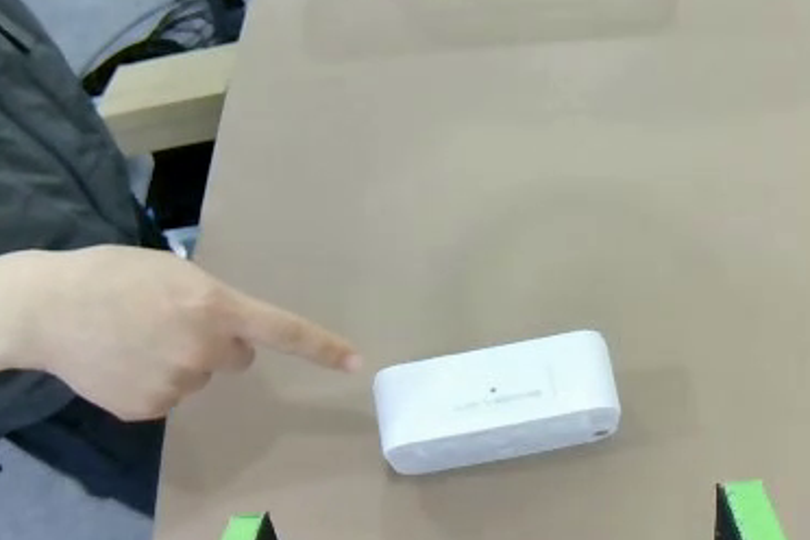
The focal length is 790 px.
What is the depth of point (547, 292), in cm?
53.5
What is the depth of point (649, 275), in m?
0.54
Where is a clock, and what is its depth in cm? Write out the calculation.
Position in the image: (499, 399)
Endpoints: (380, 425), (614, 382)
Size in pixels = √((614 − 380)² + (425 − 382)²) = 238 px
Real size ≈ 13.0 cm
Depth = focal length × real size / size in pixels = 790 × 13.0 / 238 = 43.2 cm
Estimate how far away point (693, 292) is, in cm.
52.6
